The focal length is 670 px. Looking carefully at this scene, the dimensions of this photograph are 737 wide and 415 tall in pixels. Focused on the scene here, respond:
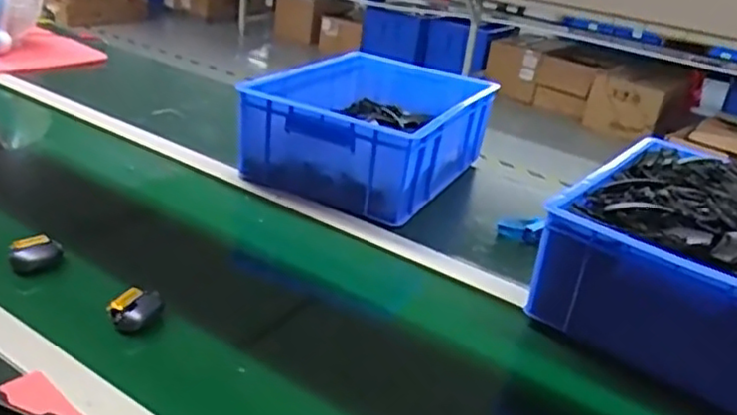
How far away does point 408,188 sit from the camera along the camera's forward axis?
3.041 feet

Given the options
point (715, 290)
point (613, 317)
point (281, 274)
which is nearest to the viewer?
point (715, 290)

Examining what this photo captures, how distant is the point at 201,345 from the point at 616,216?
457mm

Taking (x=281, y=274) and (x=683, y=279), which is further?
(x=281, y=274)

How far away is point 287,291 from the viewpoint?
0.980 metres

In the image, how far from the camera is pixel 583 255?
69.7cm

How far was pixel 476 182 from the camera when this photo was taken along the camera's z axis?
1.193m

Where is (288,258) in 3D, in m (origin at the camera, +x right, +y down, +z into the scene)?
(-0.117, 0.075, 0.978)

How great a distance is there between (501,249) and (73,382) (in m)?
0.570

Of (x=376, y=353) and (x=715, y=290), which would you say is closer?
(x=715, y=290)

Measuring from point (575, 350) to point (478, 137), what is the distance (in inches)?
18.74

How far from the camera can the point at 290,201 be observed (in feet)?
3.238

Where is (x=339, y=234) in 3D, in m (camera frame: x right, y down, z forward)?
(-0.043, 0.040, 0.976)

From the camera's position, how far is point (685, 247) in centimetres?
66.9

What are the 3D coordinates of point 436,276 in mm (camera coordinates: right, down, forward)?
(91, 93, 901)

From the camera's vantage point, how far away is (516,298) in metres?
0.813

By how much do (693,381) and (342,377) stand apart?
461 mm

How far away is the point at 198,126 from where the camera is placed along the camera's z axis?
4.176 ft

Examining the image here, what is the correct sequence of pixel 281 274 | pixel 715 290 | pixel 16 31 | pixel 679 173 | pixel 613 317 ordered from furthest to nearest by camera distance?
pixel 16 31 → pixel 281 274 → pixel 679 173 → pixel 613 317 → pixel 715 290

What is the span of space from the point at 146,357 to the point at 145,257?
0.886 m

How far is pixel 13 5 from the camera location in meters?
1.337

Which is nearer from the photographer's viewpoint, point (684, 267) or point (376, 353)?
point (684, 267)

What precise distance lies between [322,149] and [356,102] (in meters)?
0.344
